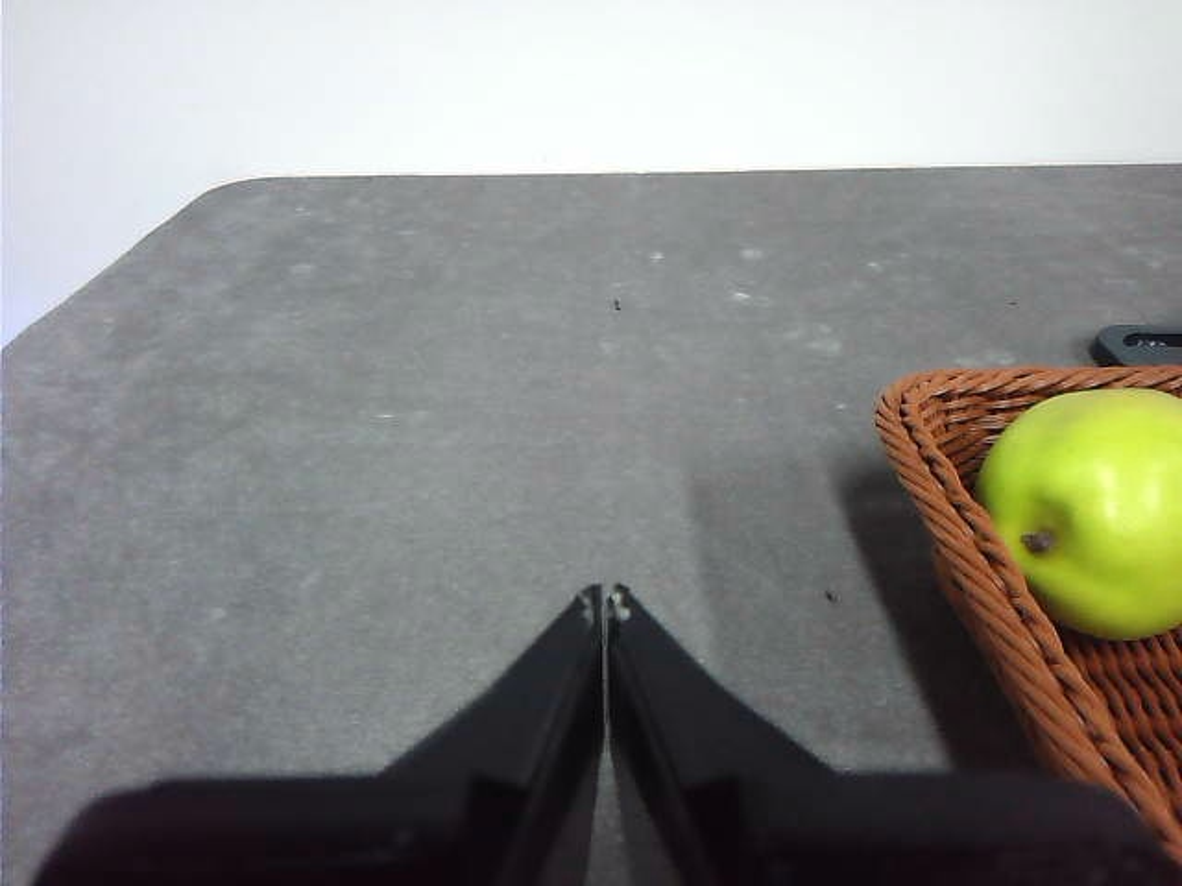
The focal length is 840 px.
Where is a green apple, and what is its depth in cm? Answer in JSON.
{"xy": [1081, 478], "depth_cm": 23.2}
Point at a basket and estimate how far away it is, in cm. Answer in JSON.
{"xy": [1114, 742], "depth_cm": 17.3}
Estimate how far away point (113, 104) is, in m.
0.683
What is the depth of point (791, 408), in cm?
40.7
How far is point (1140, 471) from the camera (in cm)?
22.9
